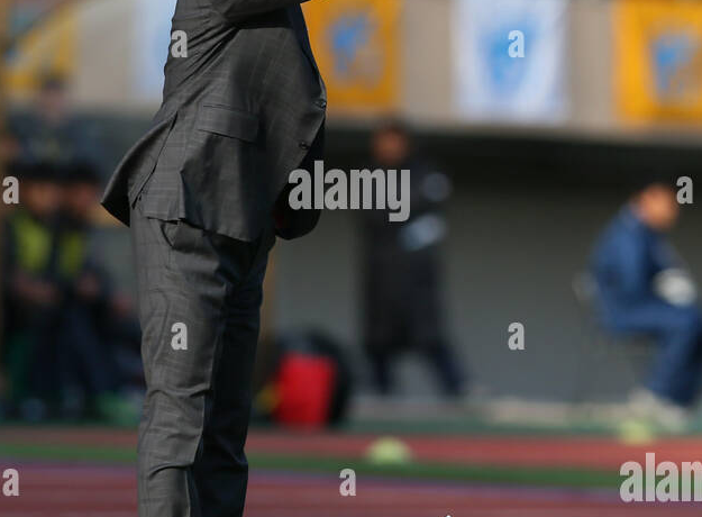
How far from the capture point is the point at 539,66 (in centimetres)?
2341

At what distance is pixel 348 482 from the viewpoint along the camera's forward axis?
12.9 m

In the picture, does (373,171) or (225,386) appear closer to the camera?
(225,386)

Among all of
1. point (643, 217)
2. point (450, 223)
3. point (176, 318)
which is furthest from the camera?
point (450, 223)

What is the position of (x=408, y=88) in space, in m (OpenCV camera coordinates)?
(0.52, -1.55, 23.07)

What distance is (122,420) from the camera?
60.9 feet

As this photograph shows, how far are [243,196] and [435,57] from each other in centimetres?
1648

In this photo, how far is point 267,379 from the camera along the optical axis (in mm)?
19240

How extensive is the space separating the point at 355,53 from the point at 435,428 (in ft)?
14.3

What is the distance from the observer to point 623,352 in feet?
78.6

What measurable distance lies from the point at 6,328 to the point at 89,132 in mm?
2649

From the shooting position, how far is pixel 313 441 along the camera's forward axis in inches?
674

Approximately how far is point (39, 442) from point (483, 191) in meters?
11.1

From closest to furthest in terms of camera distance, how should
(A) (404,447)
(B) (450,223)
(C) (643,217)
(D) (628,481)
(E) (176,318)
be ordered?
(E) (176,318)
(D) (628,481)
(A) (404,447)
(C) (643,217)
(B) (450,223)

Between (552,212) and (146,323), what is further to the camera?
(552,212)

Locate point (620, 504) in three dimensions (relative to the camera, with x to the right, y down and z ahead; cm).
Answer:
(132, 120, 1248)

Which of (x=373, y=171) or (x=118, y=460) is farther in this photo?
(x=373, y=171)

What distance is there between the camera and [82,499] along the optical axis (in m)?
11.6

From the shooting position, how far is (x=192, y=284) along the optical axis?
260 inches

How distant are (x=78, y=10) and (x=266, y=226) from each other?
14741mm

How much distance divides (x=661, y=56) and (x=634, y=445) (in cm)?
696

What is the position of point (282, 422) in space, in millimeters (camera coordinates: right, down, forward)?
(-499, 1190, 18507)

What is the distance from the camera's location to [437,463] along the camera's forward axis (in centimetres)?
1527
